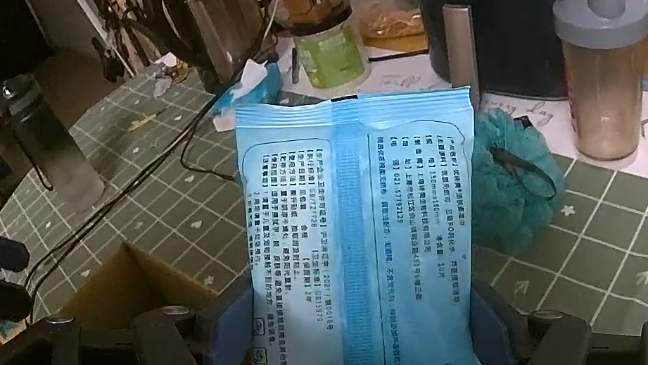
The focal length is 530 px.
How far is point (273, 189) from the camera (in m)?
0.140
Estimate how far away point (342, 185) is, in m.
0.138
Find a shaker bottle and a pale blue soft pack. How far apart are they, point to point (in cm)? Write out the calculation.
Shaker bottle: at (601, 18), depth ≈ 38.3 cm
Pale blue soft pack: at (359, 187), depth ≈ 13.7 cm
Gap in the image plane ≈ 22.7 cm
Depth gap = 38.3 - 13.7 = 24.6 cm
Straight-line distance = √(gap in the image plane² + depth gap²) = √(22.7² + 24.6²) = 33.5 cm
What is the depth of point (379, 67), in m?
0.768
